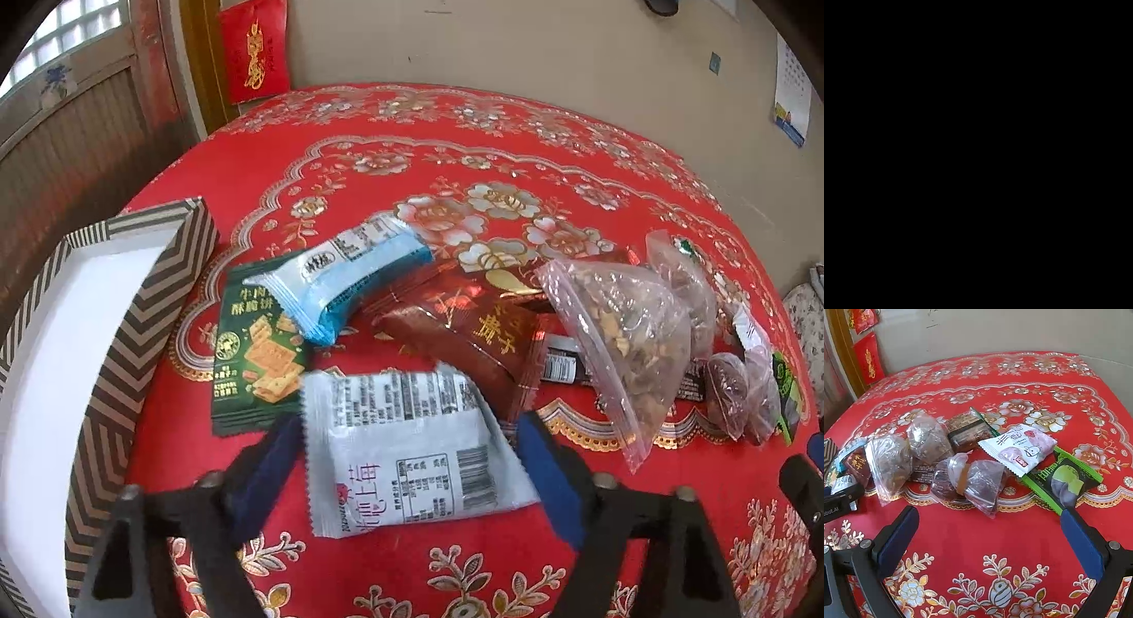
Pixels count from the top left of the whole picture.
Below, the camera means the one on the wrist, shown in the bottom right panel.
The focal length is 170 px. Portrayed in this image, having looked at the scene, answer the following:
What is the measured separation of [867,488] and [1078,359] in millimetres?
639

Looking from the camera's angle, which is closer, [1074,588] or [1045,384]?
[1074,588]

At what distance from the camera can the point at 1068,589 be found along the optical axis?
0.097 m

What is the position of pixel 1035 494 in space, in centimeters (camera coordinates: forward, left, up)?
(16.3, -5.7, -3.1)

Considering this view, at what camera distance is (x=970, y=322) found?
45.8cm

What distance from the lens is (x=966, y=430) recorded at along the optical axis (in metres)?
0.208

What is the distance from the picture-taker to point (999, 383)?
13.27 inches

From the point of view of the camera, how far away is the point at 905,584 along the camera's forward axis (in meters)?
0.122

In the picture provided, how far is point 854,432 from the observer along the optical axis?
336 mm

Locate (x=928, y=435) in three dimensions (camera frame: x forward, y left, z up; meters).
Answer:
(0.185, 0.057, 0.031)

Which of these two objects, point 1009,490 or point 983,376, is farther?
point 983,376

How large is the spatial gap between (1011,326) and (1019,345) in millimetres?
82

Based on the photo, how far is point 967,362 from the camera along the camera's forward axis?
1.586 feet

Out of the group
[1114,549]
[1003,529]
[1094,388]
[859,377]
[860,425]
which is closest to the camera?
[1114,549]

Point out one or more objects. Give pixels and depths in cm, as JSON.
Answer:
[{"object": "green-and-black packet", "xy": [1066, 477], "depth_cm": 13.4}, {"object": "white-and-pink packet", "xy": [1019, 450], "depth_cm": 16.8}]

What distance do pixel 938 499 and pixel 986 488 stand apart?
0.065 meters

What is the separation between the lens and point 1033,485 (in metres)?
0.155

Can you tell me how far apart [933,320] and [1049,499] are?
699 millimetres
